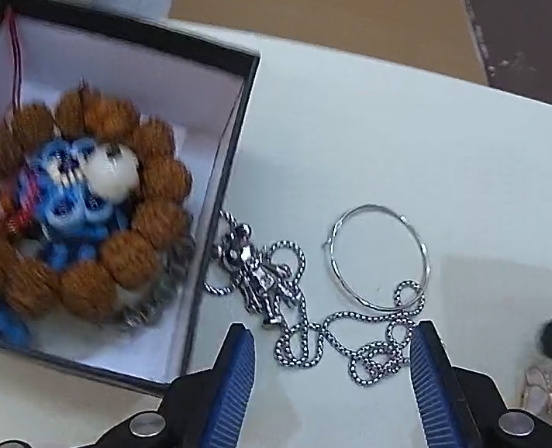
### What is the distance between pixel <157, 324> and pixel <163, 208>, measured point to point in cm? Digits only.
4.5

### Depth to pixel <157, 324>, please. Give it in cm. Digits only.
17.3

### Can you tell how far pixel <502, 232> is from the camera in cm? Digits only.
23.9

### From where the camera stands, is pixel <131, 236> or pixel <340, 440> closer?
pixel <131, 236>

### Which is farther away in this picture, pixel <342, 284> or pixel <163, 208>?
pixel <342, 284>

### Distance from camera to pixel <412, 231>: does it exceed 15cm? Write 1 for yes and 0 for no.
1

### Estimate the real-world distance between pixel <502, 232> and pixel <131, 236>. Give it in cm. Digits only.
19.1

